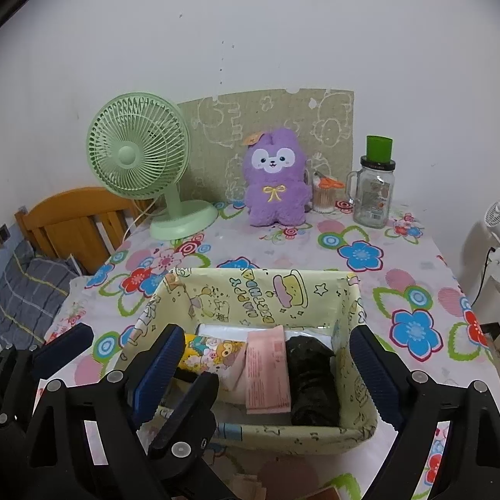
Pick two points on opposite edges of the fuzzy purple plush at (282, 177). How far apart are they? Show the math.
Real size ≈ 12.0 cm
Edge pixels: (245, 179), (303, 176)
Size in the image = sqrt((303 - 245)^2 + (179 - 176)^2) = 58 px
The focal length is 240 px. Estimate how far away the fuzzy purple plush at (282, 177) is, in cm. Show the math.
Depth = focal length * real size / size in the image = 240 * 12.0 / 58 = 49.7 cm
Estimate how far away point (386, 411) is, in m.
0.067
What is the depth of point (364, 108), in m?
0.424
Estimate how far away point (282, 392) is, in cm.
18.5
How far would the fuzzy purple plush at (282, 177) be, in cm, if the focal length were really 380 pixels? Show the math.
Depth = focal length * real size / size in the image = 380 * 12.0 / 58 = 78.6 cm
